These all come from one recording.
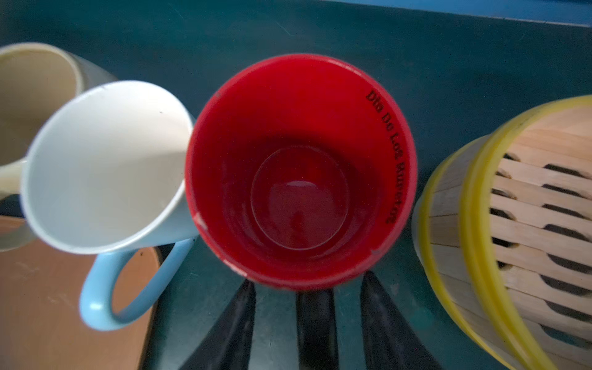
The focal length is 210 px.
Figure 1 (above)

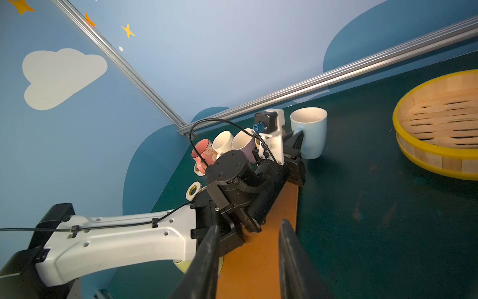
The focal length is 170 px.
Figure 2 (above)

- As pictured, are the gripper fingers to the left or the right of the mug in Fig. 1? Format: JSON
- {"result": "right"}
